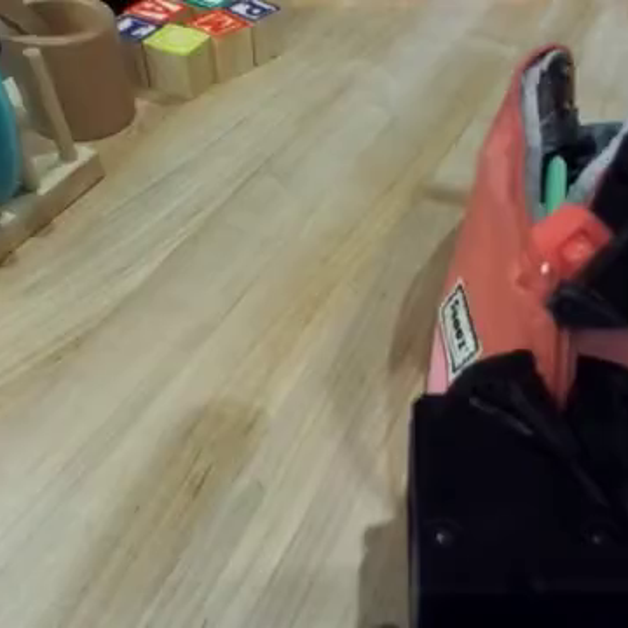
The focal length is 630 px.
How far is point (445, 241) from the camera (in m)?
0.336
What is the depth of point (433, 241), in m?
0.336
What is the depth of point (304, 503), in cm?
23.5
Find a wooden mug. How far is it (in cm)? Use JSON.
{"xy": [79, 44], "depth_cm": 32.6}
